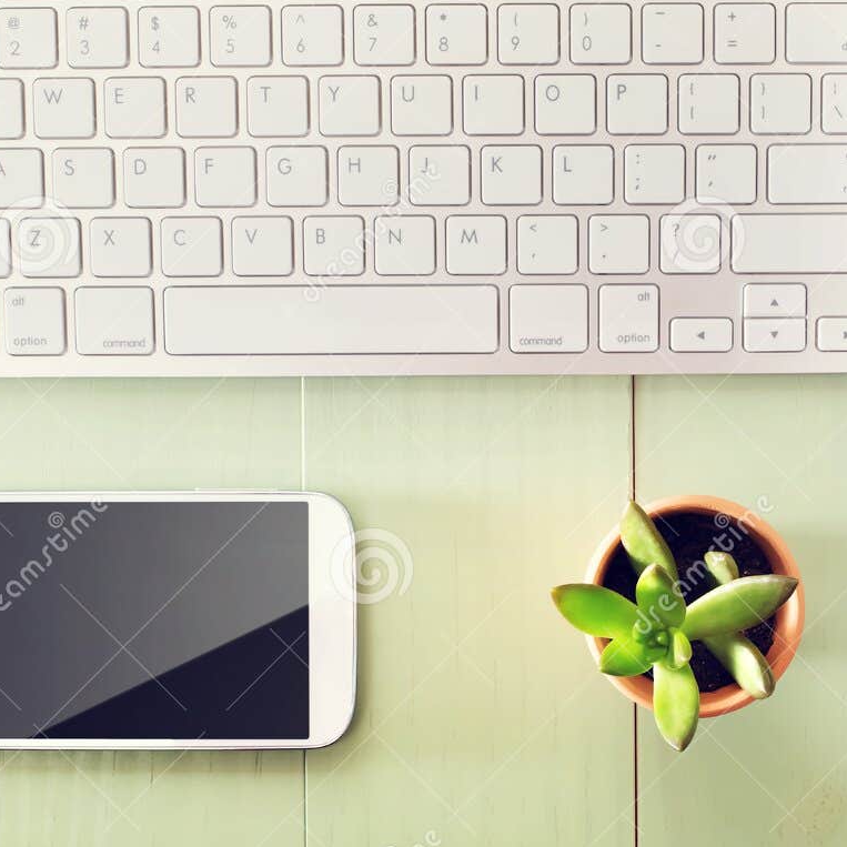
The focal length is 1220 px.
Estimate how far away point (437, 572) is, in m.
0.35
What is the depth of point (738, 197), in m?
0.33
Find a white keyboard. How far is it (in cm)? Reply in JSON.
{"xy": [372, 144], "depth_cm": 33.1}
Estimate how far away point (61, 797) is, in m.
0.35
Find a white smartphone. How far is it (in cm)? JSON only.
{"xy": [106, 618], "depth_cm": 33.7}
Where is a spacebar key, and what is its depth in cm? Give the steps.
Position in the image: (333, 320)
Opposite edges: (162, 320), (496, 316)
Size in pixels = √((496 − 162)² + (320 − 316)²) = 334 px
Physical size ≈ 9.1 cm
Depth = focal length × physical size / size in pixels = 1220 × 9.1 / 334 = 33.2 cm
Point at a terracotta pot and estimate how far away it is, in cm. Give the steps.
Position in the image: (780, 619)
Opposite edges: (715, 716), (716, 500)
Size in pixels = √((716 − 715)² + (716 − 500)²) = 216 px
Physical size ≈ 5.5 cm
Depth = focal length × physical size / size in pixels = 1220 × 5.5 / 216 = 31.1 cm
